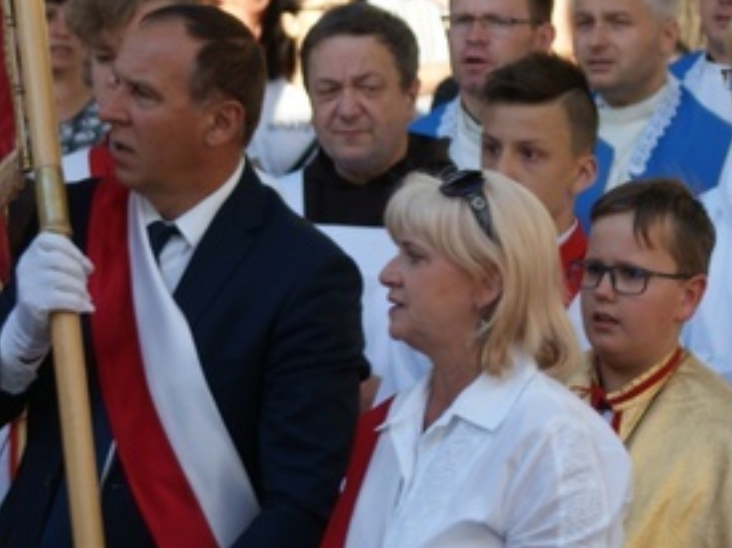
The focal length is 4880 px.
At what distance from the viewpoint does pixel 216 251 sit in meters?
7.79

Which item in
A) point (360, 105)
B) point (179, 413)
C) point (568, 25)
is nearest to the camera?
point (179, 413)

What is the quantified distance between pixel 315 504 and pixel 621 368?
999mm

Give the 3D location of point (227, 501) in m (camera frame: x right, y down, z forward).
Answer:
(-0.22, 0.36, 7.71)

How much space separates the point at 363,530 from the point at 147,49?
856mm

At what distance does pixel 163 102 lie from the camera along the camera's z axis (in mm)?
7725

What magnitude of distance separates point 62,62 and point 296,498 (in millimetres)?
3593

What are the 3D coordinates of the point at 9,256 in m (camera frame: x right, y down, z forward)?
(-0.67, -0.03, 9.22)

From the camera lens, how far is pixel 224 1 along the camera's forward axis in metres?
13.3

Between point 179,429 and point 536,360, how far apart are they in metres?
0.67

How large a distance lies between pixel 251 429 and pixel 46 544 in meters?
0.37

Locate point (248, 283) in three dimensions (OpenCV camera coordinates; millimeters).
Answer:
(-185, 15, 7725)

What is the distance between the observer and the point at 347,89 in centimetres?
1026

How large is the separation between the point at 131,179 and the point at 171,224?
121 millimetres

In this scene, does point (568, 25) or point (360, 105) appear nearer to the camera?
point (360, 105)

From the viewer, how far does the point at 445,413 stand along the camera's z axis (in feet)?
24.2

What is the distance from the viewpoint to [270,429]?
7.63 meters

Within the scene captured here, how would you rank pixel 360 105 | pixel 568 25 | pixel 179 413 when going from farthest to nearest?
pixel 568 25 → pixel 360 105 → pixel 179 413

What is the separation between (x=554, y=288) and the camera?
7.42 m

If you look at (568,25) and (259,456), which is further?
(568,25)

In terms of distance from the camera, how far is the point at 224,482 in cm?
770

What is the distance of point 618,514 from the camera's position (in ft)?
23.6
